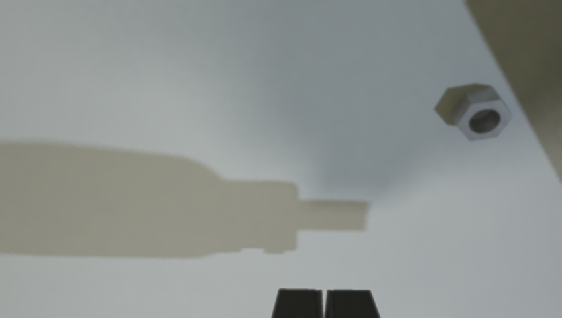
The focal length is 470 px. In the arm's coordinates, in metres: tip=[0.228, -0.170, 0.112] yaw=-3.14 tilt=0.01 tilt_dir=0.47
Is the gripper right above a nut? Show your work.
Nut: at (486, 122)
Spot straight below the gripper: (318, 229)
Gap right in the picture ≈ 0.034 m
Gap up in the picture ≈ 0.038 m
Picture right, in the arm's axes = (cos(yaw), sin(yaw)) = (cos(-3.14), sin(-3.14)) = (-1.000, -0.002)
Picture up, in the arm's axes = (-sin(yaw), cos(yaw)) = (0.002, -1.000)
Move = gap right × picture right + gap up × picture up = 0.034 × (-1.000, -0.002) + 0.038 × (0.002, -1.000) = (-0.034, -0.038) m
New position = tip + move = (0.228, -0.170) + (-0.034, -0.038) = (0.194, -0.208) m
Distance to move = √((-0.034)² + (-0.038)²) = 0.051 m
Lined up (within 0.02 m)? 0.051 ≥ 0.02, so no
